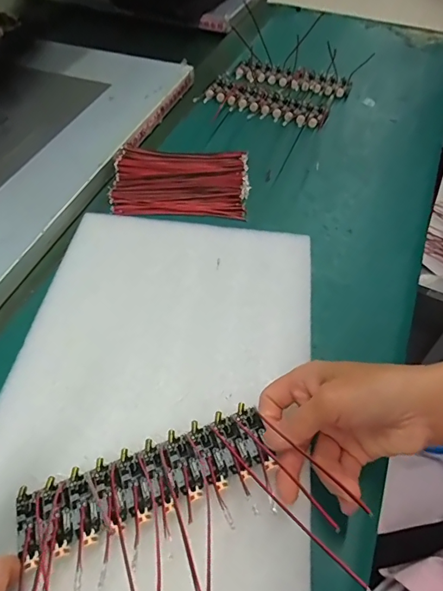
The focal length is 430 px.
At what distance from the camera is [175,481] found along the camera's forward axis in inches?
10.16

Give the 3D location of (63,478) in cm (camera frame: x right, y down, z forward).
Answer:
(-9.8, 11.3, 26.5)

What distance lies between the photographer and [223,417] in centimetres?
28.1

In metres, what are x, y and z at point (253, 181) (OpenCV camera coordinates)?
(0.035, -0.124, 0.464)

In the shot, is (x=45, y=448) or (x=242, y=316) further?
(x=242, y=316)

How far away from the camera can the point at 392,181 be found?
48.2 centimetres

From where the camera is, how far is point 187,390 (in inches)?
12.03

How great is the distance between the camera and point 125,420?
0.947 feet

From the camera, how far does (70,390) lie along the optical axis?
302 mm

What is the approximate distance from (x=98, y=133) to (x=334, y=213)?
0.280m

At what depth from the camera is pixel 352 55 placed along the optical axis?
2.215 ft

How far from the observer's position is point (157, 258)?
0.386 m

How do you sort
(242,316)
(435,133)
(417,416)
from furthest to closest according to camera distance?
(435,133), (242,316), (417,416)

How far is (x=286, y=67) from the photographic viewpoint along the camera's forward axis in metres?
0.615

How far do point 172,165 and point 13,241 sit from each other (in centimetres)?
17.9

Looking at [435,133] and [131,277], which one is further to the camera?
[435,133]

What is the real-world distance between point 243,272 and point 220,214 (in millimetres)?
84

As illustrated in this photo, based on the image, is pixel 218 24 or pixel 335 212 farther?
pixel 218 24

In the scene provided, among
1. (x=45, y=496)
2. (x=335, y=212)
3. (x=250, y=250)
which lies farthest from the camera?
(x=335, y=212)

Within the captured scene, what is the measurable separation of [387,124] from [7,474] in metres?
0.544

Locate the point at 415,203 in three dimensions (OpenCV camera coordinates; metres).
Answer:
(0.208, -0.098, 0.459)

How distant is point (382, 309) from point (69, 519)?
0.287 m

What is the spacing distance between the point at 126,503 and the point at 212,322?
14.8cm
